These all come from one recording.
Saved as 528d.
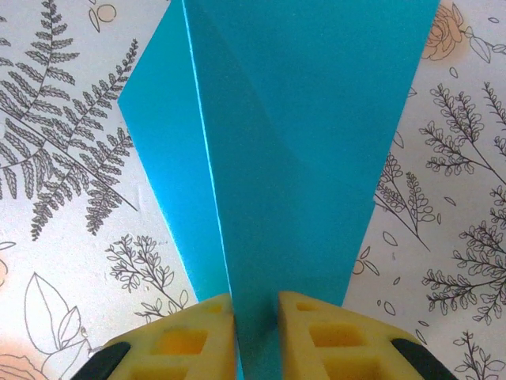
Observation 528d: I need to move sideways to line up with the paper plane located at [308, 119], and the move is 1.8 centimeters to the right.
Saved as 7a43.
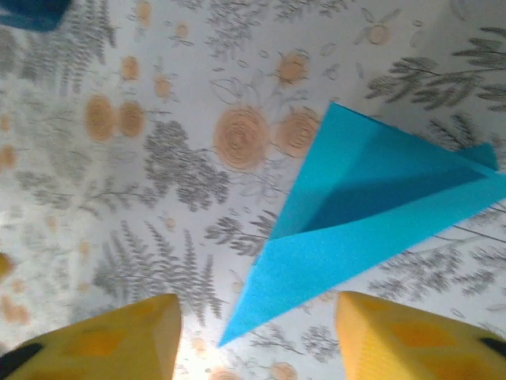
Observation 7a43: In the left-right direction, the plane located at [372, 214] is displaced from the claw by 5.4 centimeters to the right.
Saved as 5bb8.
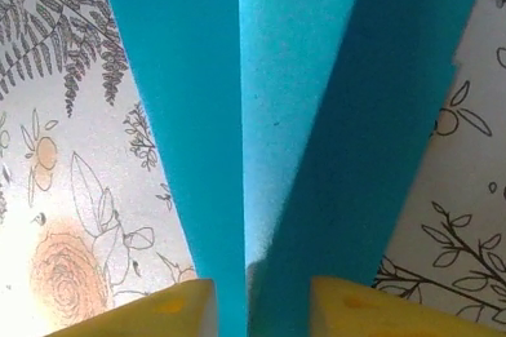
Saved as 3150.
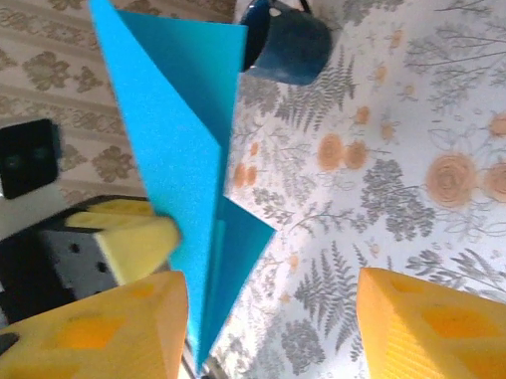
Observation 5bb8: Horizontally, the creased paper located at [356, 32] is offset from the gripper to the right.
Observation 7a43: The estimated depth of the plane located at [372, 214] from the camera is 14.5 centimeters.
